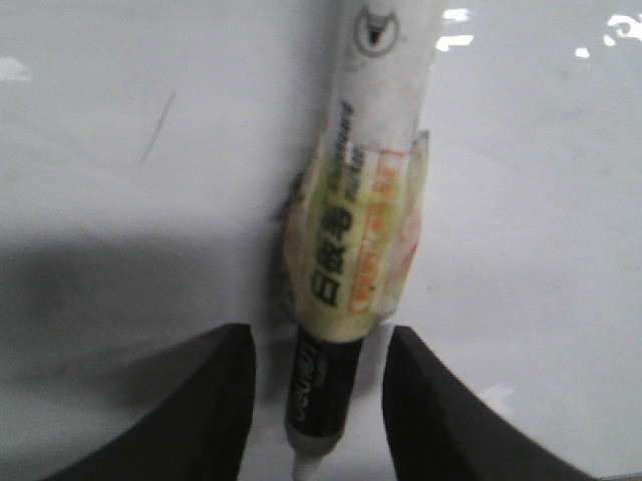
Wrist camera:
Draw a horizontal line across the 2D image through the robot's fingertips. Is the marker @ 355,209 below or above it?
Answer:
above
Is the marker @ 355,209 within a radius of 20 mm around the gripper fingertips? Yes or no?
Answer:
no
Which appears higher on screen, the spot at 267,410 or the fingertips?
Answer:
the fingertips
